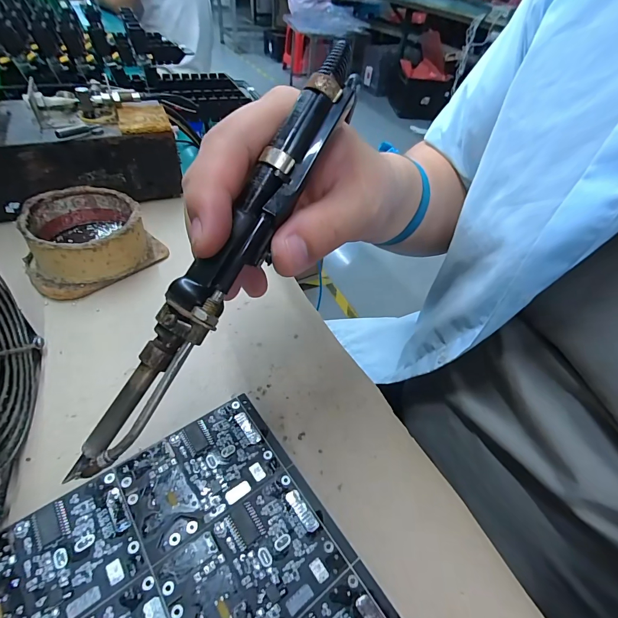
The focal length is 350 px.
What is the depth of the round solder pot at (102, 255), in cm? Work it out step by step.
Edge pixels: (24, 264), (140, 210)
Real span across the line of sight ≈ 10.4 cm
Span in pixels = √((140 − 24)² + (264 − 210)²) = 128 px
Distance from the camera = focal length × real span / span in pixels = 350 × 10.4 / 128 = 28.4 cm
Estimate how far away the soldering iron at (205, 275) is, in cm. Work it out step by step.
Edge pixels: (354, 75), (81, 478)
Real span across the line of sight ≈ 19.3 cm
Span in pixels = √((354 − 81)² + (478 − 75)²) = 487 px
Distance from the camera = focal length × real span / span in pixels = 350 × 19.3 / 487 = 13.9 cm
